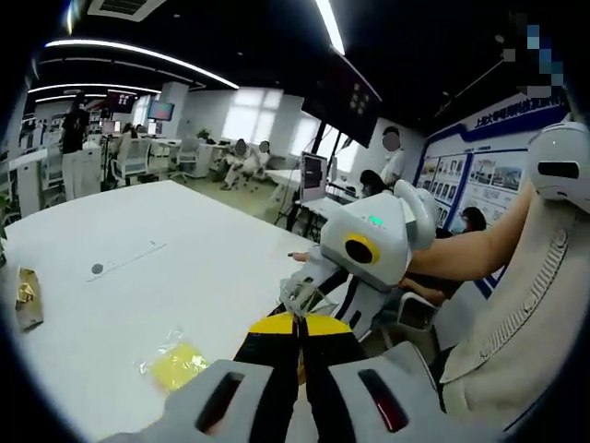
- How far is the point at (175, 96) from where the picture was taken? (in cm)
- 452.3 cm
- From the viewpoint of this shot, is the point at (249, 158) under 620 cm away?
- yes
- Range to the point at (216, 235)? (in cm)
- 64.8 cm
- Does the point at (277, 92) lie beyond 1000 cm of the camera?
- no
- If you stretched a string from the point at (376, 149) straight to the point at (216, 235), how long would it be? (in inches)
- 181.3 in
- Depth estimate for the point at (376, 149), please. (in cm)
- 428.2 cm
